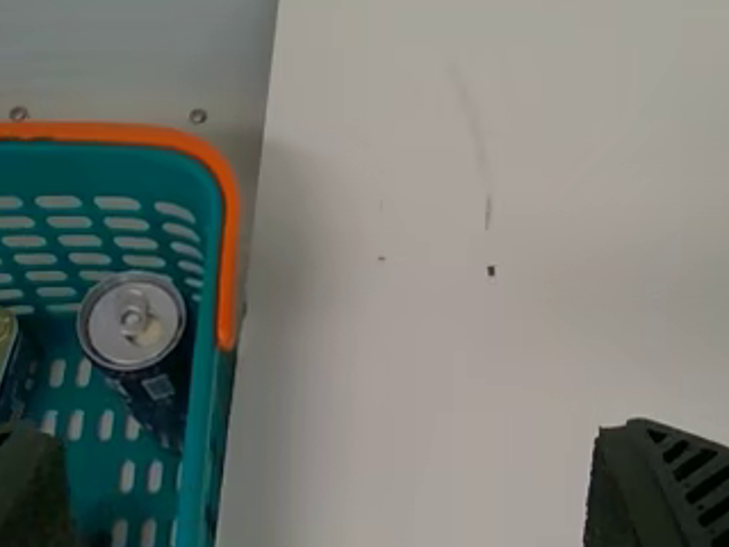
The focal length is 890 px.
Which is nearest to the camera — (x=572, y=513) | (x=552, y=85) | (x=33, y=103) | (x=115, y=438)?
(x=572, y=513)

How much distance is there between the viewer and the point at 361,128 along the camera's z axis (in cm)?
51.3

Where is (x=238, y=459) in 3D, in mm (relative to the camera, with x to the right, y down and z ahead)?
(-61, 91, 428)

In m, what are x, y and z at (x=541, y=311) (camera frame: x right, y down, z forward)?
(0.091, 0.020, 0.457)

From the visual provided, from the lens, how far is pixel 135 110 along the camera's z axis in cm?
70.5

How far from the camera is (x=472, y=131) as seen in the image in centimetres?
50.9

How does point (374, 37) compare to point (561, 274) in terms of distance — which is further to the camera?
point (374, 37)

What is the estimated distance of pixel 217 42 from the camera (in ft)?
2.135

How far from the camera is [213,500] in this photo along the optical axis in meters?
0.408

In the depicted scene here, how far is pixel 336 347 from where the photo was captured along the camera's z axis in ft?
1.486

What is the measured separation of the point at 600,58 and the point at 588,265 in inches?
5.38

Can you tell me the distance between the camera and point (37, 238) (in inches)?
21.02

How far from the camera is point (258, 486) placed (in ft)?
1.383

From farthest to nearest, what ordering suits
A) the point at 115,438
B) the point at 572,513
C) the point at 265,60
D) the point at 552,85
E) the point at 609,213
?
the point at 265,60, the point at 115,438, the point at 552,85, the point at 609,213, the point at 572,513

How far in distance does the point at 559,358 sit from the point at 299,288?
13.9 centimetres

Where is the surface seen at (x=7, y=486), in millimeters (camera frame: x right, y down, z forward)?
(-41, 25, 102)

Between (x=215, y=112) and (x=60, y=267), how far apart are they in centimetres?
19.7

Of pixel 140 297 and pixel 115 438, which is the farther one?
pixel 115 438

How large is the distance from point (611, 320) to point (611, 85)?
0.148 meters

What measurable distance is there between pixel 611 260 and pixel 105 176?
10.70 inches

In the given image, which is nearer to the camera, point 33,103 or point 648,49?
point 648,49

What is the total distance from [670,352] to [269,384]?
20.3cm

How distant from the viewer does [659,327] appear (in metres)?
0.450
